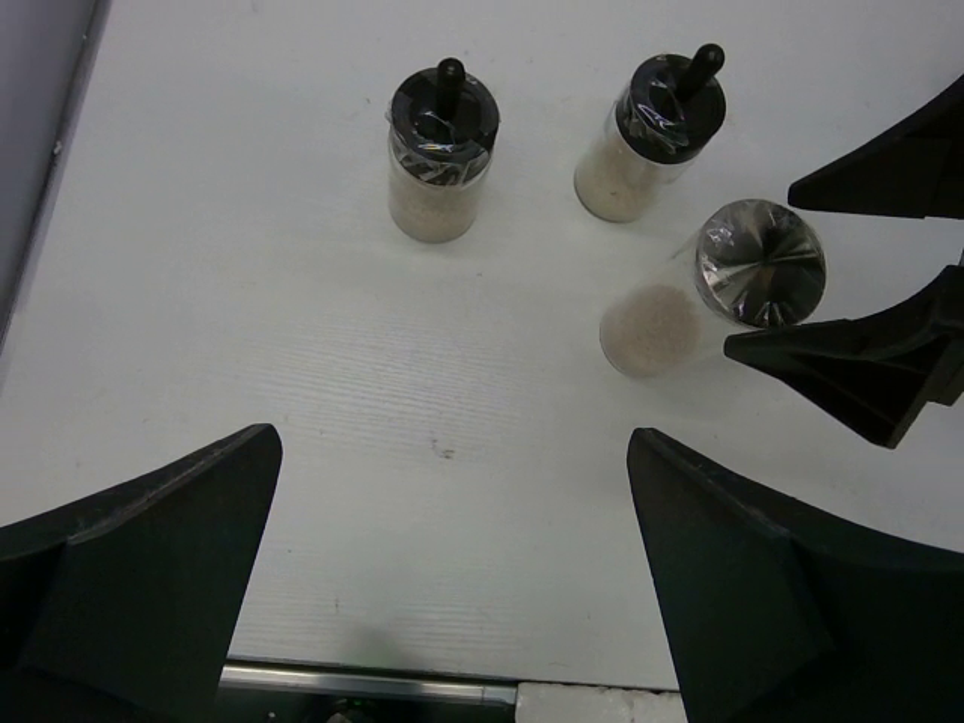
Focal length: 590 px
Along the approach axis only, how far from the fingertips to the silver lid? Give it in inches.
5.3 in.
to reach the silver lid do the jaws go right? (yes/no)
Yes.
